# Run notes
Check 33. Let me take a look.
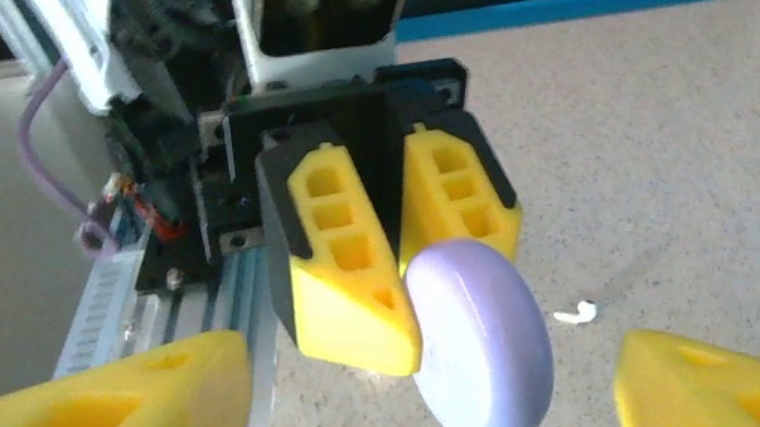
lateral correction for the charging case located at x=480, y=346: Right.
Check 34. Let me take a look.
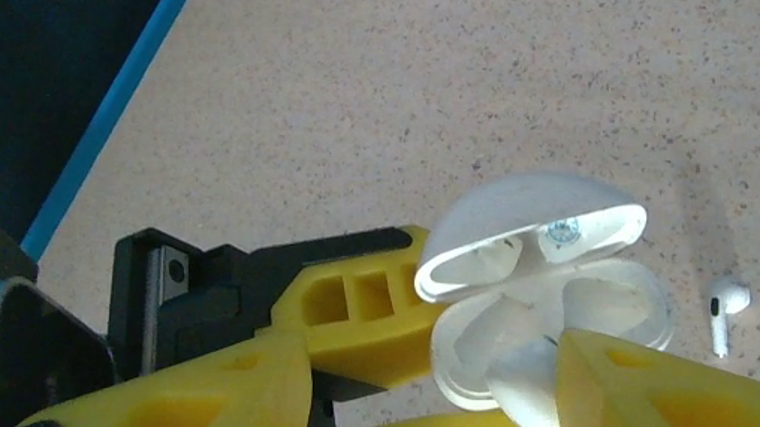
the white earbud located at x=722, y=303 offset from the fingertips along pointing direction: 11.9 cm.
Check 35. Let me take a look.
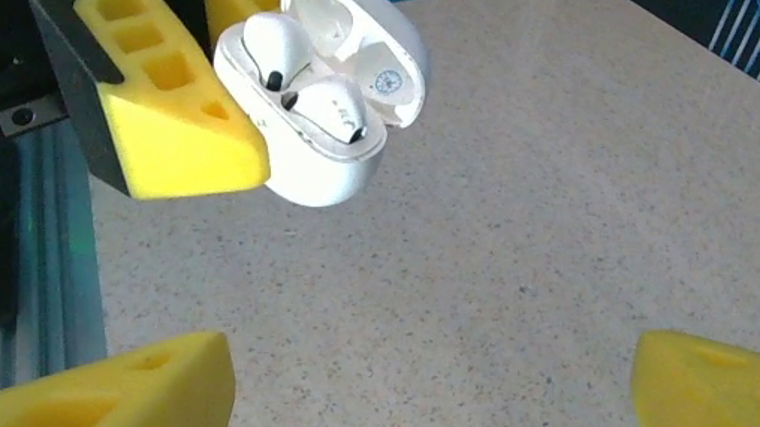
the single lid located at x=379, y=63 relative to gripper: 1.2 cm left, 2.9 cm up, 6.1 cm forward.
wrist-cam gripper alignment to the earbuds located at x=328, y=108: 2.2 cm left, 2.3 cm up.
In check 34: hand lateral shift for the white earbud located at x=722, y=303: 12.2 cm right.
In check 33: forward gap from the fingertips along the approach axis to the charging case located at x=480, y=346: 2.2 cm.
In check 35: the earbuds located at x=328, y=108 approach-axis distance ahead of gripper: 4.9 cm.
